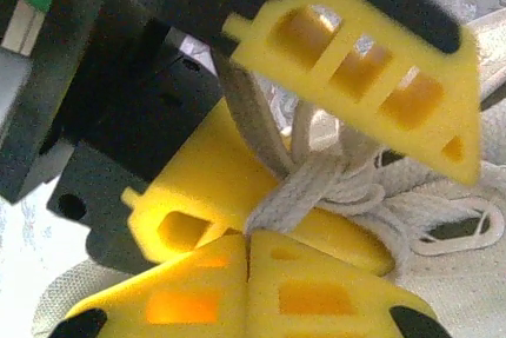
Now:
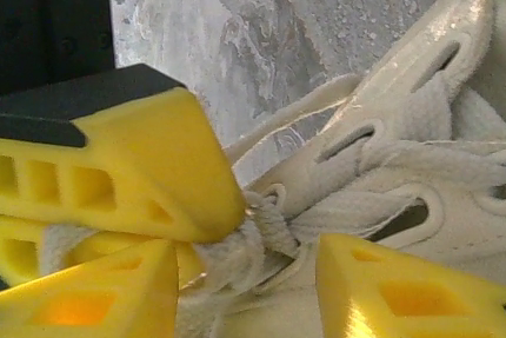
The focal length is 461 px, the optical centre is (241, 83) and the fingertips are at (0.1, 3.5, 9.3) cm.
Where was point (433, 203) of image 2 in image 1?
[496, 218]
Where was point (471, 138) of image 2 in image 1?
out of view
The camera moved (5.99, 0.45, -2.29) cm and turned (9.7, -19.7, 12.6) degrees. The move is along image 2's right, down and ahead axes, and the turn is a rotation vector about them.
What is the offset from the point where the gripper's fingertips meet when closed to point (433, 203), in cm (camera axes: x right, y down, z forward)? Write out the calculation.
Match in image 1: (496, 218)
Lens distortion: small
With the camera's turn undone = (496, 218) rotated by (-9.7, 19.7, -12.6) degrees = (847, 265)
Disparity in x = 847 − 433 = 414 px
Pixels from centre = 847 − 241 = 606 px
Depth = (focal length × move right − pixels from centre × move ahead) / disparity = (461 × 5.99 − 606 × (-2.29)) / 414 = (2761.39 − (-1387.74)) / 414 = 4149.13 / 414 = 10.0 cm
Right of the camera = (x − centre x) × depth / focal length = (433 − 241) × 10.0 / 461 = 4.2 cm
Down from the camera = (y − centre y) × depth / focal length = (203 − 83) × 10.0 / 461 = 2.6 cm
Offset = (right, down, depth) − fingertips = (4.2, 2.6, 10.0) − (0.1, 3.5, 9.3) = (4.1, -0.9, 0.7) cm
Would closing now pinch that exact spot? maybe
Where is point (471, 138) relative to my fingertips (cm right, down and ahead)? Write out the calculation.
Match in image 1: out of view, so can't triangulate
Depth by eye ≈ 10.3 cm
Right of the camera = (x − centre x) × depth / focal length = (471 − 241) × 10.3 / 461 = 5.1 cm
Down from the camera = (y − centre y) × depth / focal length = (138 − 83) × 10.3 / 461 = 1.2 cm
Offset = (right, down, depth) − fingertips = (5.1, 1.2, 10.3) − (0.1, 3.5, 9.3) = (5.0, -2.3, 1.0) cm
Would closing now pinch that exact spot? no
